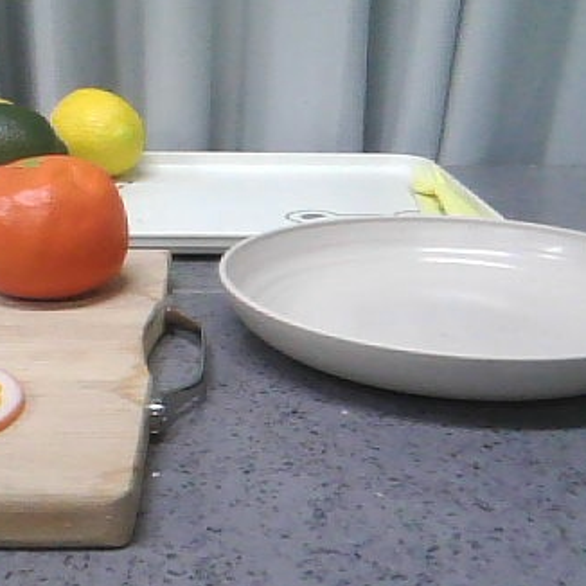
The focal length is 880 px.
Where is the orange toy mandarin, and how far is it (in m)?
(36, 225), 0.343 m
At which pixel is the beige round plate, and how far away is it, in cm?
(577, 302), 40.6 cm
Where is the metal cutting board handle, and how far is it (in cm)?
(166, 319), 38.0 cm
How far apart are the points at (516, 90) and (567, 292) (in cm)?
42.4
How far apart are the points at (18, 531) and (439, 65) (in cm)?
63.5
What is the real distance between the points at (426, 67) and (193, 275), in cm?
36.7
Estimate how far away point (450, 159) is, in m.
0.759
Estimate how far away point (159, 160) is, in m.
0.721
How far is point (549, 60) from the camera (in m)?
0.788
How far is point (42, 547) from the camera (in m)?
0.234
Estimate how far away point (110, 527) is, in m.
0.233
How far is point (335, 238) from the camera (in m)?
0.454
